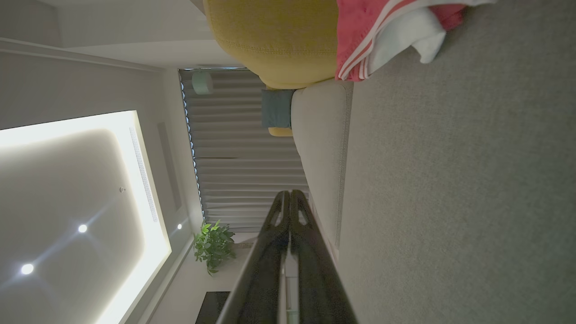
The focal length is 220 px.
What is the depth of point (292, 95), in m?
2.594
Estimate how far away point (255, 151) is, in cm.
393.4
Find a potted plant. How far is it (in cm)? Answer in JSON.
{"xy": [213, 243], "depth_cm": 363.7}
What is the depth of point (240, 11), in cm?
43.5
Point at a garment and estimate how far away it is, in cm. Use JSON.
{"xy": [366, 16], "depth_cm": 17.5}
